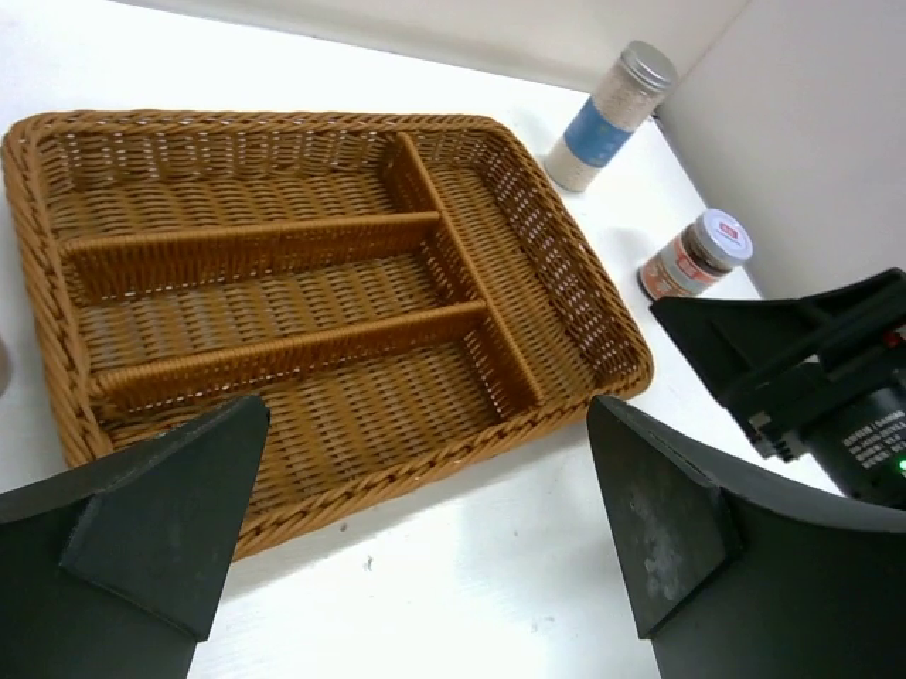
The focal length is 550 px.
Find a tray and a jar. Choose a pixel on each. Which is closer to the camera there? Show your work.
Tray: at (385, 275), depth ≈ 44.9 cm
Jar: at (637, 84), depth ≈ 51.9 cm
Comparison: 44.9 < 51.9
Closer to the camera: tray
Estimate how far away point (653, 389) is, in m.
0.52
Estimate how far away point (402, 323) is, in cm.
36.9
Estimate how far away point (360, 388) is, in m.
0.39
